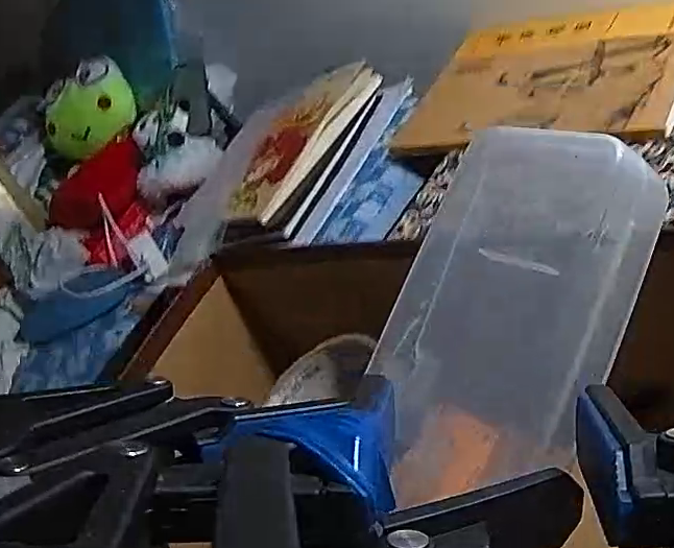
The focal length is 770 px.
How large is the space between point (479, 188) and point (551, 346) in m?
0.041

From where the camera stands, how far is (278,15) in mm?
875

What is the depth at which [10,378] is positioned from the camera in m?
0.791

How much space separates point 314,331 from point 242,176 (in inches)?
13.48

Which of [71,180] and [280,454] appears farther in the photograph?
[71,180]

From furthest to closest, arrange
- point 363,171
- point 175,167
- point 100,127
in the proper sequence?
point 100,127 → point 175,167 → point 363,171

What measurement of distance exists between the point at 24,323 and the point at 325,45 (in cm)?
46.4

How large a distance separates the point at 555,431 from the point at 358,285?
0.269 metres

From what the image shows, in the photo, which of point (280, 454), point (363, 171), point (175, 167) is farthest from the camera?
point (175, 167)

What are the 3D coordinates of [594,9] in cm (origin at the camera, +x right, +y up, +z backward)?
(22.7, 23.9, -64.5)

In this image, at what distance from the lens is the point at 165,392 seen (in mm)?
191

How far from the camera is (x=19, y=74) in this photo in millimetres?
1019

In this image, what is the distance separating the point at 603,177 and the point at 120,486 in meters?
0.107

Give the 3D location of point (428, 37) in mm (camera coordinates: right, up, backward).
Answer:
(91, 246, -779)

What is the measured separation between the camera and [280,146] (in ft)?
2.491

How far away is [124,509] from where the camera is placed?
0.264 ft

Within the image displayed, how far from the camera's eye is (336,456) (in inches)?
4.23

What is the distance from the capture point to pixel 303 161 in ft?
2.358

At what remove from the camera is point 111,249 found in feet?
2.672

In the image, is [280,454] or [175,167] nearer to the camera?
[280,454]

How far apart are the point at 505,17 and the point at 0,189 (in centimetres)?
61.7

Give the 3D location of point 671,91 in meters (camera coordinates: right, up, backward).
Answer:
(0.239, 0.131, -0.513)
